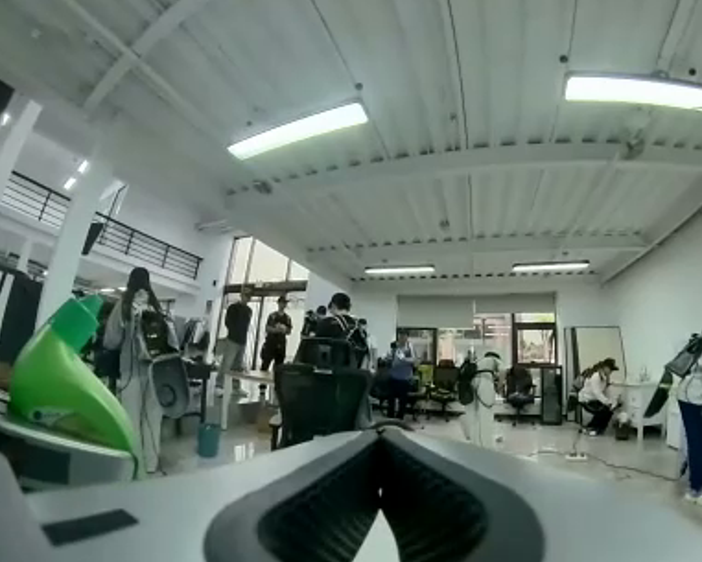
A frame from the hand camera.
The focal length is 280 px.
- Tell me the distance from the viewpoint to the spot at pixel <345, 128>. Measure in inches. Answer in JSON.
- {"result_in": 88.2}
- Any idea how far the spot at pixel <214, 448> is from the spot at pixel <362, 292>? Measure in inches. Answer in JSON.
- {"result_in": 149.3}
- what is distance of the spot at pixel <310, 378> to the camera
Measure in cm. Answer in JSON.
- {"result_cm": 140.0}
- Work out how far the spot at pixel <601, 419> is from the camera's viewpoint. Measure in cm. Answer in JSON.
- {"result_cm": 288.3}
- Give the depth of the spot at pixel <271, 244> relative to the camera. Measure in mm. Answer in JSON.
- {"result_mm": 4233}
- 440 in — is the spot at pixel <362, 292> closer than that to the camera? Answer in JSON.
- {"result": true}
